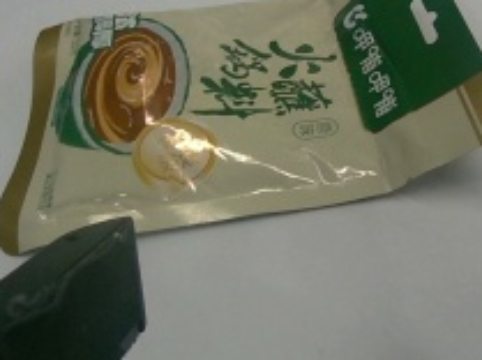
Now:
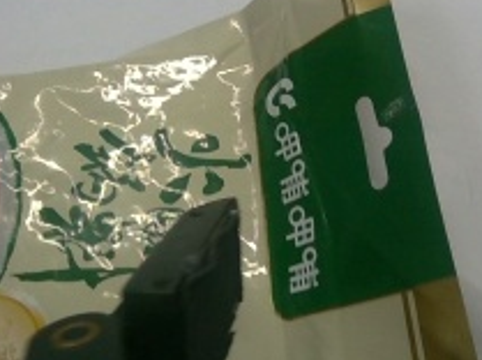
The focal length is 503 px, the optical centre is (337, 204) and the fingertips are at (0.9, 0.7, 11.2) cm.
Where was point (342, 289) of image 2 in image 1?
[414, 101]
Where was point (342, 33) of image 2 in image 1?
out of view
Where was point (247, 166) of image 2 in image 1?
[334, 60]
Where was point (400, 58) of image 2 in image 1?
out of view
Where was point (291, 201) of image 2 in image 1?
[370, 70]
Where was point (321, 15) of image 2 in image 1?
out of view
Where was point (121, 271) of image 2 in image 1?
[260, 110]
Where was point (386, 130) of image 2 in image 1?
[432, 12]
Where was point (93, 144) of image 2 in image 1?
[230, 45]
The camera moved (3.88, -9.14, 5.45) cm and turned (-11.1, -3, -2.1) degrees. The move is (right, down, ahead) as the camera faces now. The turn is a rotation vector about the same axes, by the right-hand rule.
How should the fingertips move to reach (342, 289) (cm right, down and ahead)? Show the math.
In image 1: (414, 101)
Lens distortion: small
With the camera's turn undone = (414, 101) rotated by (11.1, 3, 2.1) degrees = (453, -4)
Shift in y = -4 - 289 = -293 px
Pixels from centre = -4 - 204 = -208 px
Depth = (focal length * move down - pixels from centre * move ahead) / shift = (503 * (-9.14) - (-208) * 5.45) / (-293) = (-4597.42 - (-1133.6)) / (-293) = -3463.82 / (-293) = 11.8 cm
Right of the camera = (x - centre x) * depth / focal length = (342 - 337) * 11.8 / 503 = 0.1 cm
Down from the camera = (y - centre y) * depth / focal length = (289 - 204) * 11.8 / 503 = 2.0 cm
From the fingertips = (right, down, depth) - fingertips = (0.1, 2.0, 11.8) - (0.9, 0.7, 11.2) = (-0.8, 1.3, 0.6) cm
Between the fingers? maybe
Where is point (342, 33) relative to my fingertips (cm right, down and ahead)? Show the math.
In image 1: out of view, so can't triangulate
Depth by eye ≈ 13.4 cm
Right of the camera = (x - centre x) * depth / focal length = (342 - 337) * 13.4 / 503 = 0.1 cm
Down from the camera = (y - centre y) * depth / focal length = (33 - 204) * 13.4 / 503 = -4.6 cm
From the fingertips = (right, down, depth) - fingertips = (0.1, -4.6, 13.4) - (0.9, 0.7, 11.2) = (-0.8, -5.3, 2.2) cm
Between the fingers? no
